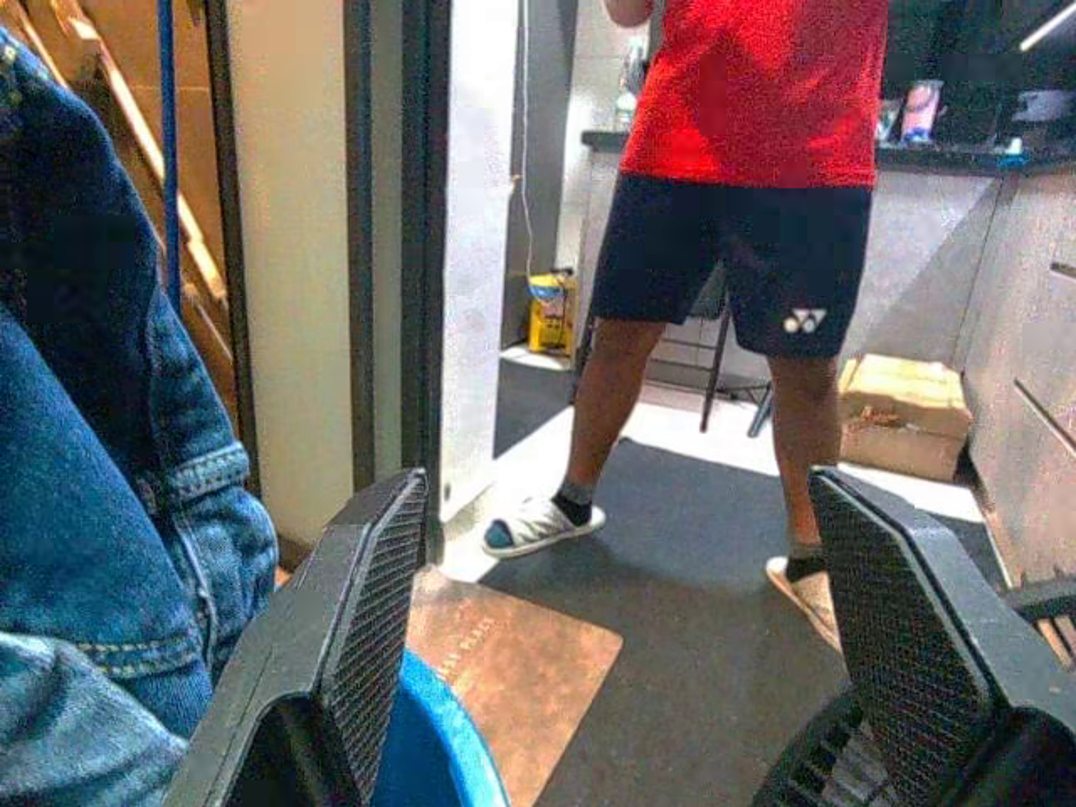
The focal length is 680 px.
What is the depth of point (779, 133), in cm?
92.8
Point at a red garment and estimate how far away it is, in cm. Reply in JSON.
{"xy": [764, 88], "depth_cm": 92.0}
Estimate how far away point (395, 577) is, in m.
0.094
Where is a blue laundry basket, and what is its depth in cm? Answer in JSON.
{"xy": [434, 764], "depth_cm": 23.0}
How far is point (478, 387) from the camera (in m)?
1.231
